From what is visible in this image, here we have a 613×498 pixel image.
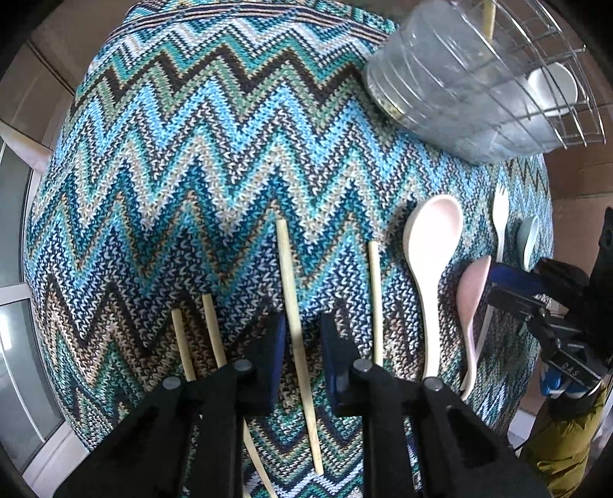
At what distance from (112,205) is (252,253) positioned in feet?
0.295

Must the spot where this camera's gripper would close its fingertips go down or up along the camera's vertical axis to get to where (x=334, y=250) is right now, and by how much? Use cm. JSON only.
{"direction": "up", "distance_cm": 3.9}

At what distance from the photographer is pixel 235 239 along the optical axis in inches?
4.71

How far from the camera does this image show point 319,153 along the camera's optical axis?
12.8 centimetres

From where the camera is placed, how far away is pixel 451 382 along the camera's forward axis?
16.6 cm

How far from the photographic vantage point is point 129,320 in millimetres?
104

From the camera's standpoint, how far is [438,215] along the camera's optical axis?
130mm

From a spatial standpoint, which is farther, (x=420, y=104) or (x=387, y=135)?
(x=387, y=135)

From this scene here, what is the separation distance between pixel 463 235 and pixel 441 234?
45 mm

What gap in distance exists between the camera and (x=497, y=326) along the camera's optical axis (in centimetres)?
18.0

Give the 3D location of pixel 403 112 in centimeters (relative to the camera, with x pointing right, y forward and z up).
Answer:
(6.5, 12.3, 9.5)

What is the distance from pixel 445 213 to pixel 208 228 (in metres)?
0.142

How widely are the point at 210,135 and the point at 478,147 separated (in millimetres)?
181

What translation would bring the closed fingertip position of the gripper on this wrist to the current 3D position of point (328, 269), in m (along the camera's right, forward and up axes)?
(0.014, 0.002, 0.028)

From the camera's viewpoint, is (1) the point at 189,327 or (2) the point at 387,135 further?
(2) the point at 387,135

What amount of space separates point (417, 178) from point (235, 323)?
15.1 cm

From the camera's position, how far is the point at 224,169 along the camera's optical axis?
0.117 meters

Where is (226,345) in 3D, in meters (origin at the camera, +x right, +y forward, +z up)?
(-0.043, 0.121, -0.049)

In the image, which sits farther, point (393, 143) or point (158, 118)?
point (393, 143)

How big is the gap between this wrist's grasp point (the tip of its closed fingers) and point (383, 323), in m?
0.054

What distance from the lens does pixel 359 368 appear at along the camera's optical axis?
0.076 metres

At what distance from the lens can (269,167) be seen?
0.122m

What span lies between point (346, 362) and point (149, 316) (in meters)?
0.105

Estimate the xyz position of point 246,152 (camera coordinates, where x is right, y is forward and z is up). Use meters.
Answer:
(-0.032, 0.119, 0.058)

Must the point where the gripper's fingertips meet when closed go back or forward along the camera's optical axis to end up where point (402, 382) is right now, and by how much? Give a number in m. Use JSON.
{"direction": "back", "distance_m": 0.061}
